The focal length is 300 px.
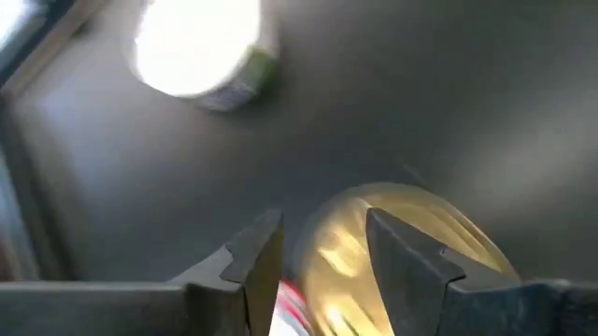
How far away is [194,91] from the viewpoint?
0.561 ft

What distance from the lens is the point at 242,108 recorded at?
0.653 feet

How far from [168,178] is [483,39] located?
0.690 feet

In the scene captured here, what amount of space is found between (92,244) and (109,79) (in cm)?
13.0

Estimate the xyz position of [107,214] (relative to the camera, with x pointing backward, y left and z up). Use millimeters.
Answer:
(-226, 145, -32)

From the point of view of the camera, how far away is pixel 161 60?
7.07 inches

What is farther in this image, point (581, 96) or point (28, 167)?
point (28, 167)

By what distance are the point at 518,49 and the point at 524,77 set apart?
0.050 ft

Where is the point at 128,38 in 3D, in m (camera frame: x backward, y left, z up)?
(-0.241, 0.139, 0.107)

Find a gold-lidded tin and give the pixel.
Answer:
(427,214)

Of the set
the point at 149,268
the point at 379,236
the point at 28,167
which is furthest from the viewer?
the point at 28,167

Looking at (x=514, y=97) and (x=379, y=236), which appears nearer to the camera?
(x=379, y=236)

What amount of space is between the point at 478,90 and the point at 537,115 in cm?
2.9

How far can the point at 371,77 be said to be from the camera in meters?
0.175

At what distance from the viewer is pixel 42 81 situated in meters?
0.269

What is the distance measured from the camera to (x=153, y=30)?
0.606ft

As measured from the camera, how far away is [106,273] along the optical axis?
219 mm

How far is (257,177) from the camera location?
0.190 meters
